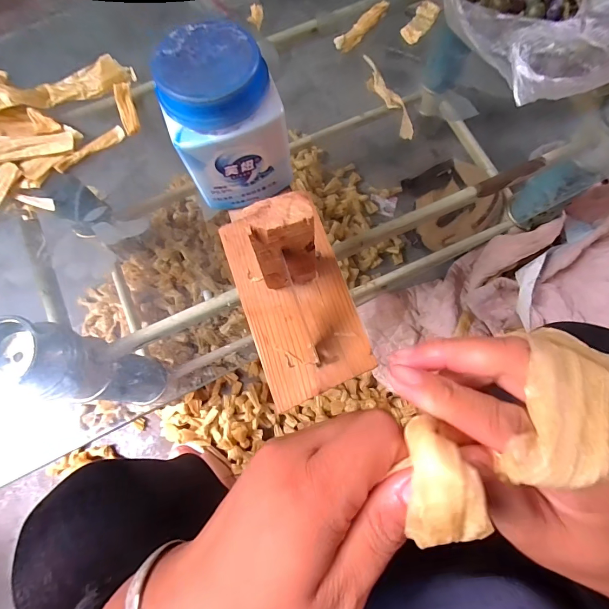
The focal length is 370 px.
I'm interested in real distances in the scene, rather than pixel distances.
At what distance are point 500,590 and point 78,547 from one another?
299 mm

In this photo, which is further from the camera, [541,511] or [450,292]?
[450,292]

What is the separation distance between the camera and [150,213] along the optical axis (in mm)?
835

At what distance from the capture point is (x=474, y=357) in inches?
6.26

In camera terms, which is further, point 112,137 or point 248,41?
point 112,137

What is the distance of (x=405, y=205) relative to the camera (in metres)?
0.845

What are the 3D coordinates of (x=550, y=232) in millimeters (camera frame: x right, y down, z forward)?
(444, -129, 670)

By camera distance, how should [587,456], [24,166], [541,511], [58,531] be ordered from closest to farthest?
[587,456]
[541,511]
[58,531]
[24,166]

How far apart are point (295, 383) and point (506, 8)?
45.1 centimetres

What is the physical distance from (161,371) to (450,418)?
0.262m

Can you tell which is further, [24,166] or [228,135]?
[24,166]

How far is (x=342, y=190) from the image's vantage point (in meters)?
0.846

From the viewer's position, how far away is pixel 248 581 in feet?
0.433

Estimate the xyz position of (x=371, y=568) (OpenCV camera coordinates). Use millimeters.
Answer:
(24, 96, 135)

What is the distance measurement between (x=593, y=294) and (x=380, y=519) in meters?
0.762

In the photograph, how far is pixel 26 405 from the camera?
62.8cm

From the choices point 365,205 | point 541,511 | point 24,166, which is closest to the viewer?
point 541,511

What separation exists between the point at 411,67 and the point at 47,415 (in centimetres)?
77.7

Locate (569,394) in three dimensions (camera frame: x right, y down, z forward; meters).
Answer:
(0.100, 0.034, 0.141)

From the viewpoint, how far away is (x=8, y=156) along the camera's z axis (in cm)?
37.9

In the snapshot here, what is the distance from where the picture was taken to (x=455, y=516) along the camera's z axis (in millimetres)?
125

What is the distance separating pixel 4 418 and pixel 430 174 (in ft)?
2.992

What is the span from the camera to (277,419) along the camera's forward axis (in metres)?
0.734
